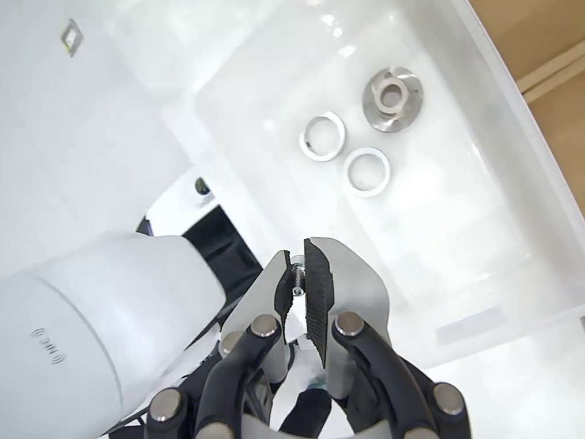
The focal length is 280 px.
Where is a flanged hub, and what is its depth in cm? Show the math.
Location: (392, 98)
Opposite edges: (367, 83), (417, 115)
Span in pixels = sqrt((417 - 367)^2 + (115 - 83)^2) = 59 px
True span: about 5.6 cm
Depth = focal length * true span / span in pixels = 280 * 5.6 / 59 = 26.6 cm
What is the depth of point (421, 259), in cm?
30.0
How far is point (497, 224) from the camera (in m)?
0.267
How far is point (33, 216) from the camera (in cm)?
154.8
